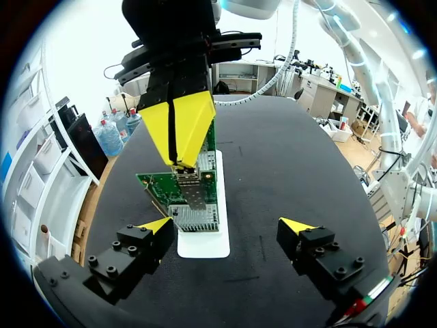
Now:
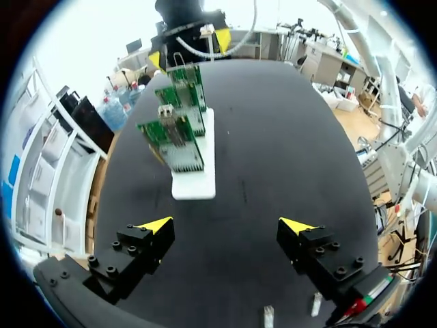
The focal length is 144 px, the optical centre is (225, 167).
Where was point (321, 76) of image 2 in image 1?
[316, 109]
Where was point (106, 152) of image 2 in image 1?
[99, 178]
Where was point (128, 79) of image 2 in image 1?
[127, 104]
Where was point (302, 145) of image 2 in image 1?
[316, 188]
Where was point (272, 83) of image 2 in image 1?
[278, 120]
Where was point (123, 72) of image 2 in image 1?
[123, 95]
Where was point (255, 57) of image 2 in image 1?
[252, 91]
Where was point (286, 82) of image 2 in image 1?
[292, 119]
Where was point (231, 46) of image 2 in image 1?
[229, 80]
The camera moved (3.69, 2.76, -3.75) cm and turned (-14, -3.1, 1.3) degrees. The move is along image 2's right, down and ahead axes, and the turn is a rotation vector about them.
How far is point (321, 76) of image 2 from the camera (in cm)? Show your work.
Same point in image 1: (316, 109)
Lens distortion: too large to triangulate
Depth ~ 129.1 cm
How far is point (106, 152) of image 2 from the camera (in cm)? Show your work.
Same point in image 1: (99, 178)
Lens distortion: too large to triangulate
Depth ~ 126.6 cm
